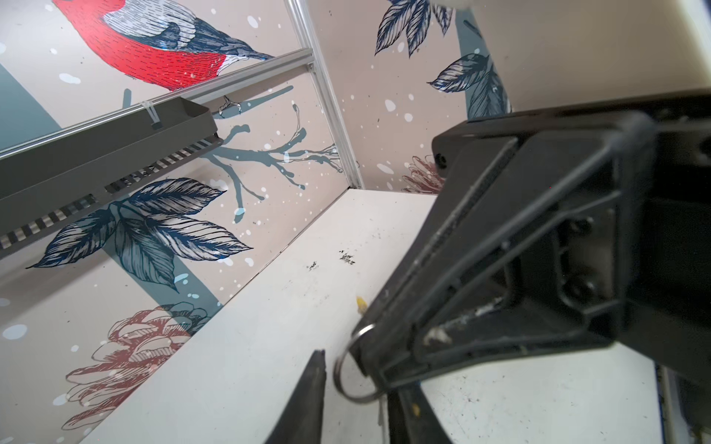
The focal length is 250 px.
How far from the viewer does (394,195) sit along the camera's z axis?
2.532 feet

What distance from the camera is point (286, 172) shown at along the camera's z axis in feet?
2.48

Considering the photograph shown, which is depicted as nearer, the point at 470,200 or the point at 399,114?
the point at 470,200

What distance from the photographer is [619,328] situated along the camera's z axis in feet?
0.25

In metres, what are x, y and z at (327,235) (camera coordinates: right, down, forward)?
(-0.074, 0.052, 0.715)

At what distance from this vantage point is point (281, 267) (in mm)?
667

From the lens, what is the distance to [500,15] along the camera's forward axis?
0.254 ft

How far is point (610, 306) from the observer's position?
72 mm

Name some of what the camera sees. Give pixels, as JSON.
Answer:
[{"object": "small metal ring", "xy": [356, 375]}]

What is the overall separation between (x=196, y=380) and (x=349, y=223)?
1.543 ft

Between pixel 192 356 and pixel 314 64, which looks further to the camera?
pixel 314 64

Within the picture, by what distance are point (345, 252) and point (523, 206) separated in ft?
1.89

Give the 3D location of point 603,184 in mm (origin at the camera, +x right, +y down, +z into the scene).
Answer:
(62, -7, 62)

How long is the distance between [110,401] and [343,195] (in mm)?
725

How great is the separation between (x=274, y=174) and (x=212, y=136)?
25.9 centimetres

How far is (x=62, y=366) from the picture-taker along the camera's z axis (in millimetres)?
452

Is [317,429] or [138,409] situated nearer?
[317,429]

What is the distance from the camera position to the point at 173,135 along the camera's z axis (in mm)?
408
